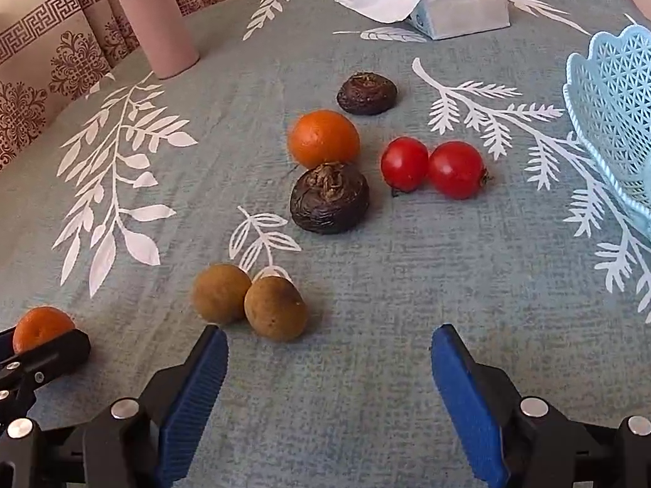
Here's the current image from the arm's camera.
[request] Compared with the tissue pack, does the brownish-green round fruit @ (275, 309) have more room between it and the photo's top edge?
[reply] yes
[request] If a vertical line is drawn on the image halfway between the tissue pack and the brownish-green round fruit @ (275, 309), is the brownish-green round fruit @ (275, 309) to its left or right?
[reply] left
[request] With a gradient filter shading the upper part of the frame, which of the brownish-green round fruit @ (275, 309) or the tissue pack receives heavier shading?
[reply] the tissue pack
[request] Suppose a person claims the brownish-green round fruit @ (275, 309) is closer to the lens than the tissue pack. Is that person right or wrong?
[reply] right
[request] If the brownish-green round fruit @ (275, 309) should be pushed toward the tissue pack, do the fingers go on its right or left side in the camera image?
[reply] left
